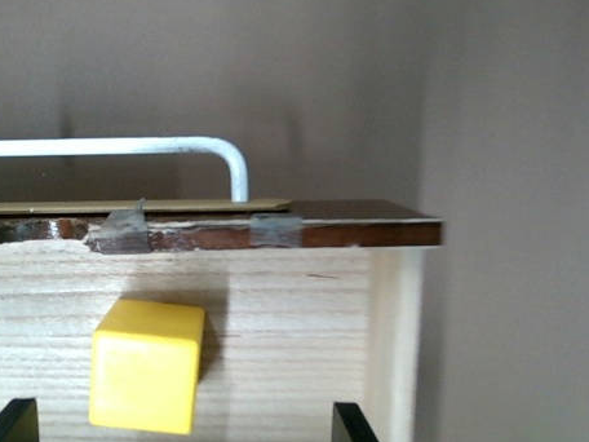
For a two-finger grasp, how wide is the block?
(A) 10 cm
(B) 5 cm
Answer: (B)
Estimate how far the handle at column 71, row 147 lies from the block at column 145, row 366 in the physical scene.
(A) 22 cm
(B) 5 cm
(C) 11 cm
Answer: (C)
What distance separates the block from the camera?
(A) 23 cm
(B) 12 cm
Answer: (A)
